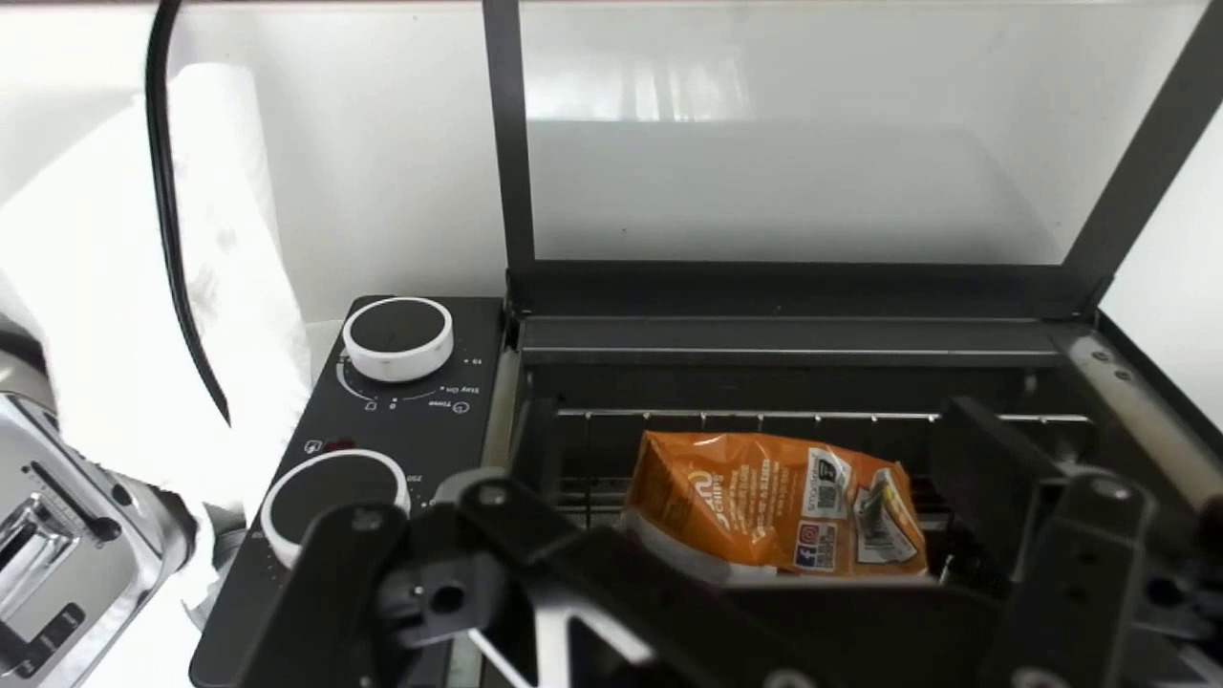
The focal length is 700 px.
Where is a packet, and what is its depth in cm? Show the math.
Location: (763, 497)
Edges: (631, 483), (918, 524)
Apparent span = sqrt((918 - 631)**2 + (524 - 483)**2) = 290 px
Real span ~ 11.7 cm
Depth = focal length * real span / apparent span = 700 * 11.7 / 290 = 28.2 cm
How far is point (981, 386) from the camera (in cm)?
34.6
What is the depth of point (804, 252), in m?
0.356
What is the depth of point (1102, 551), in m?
0.093
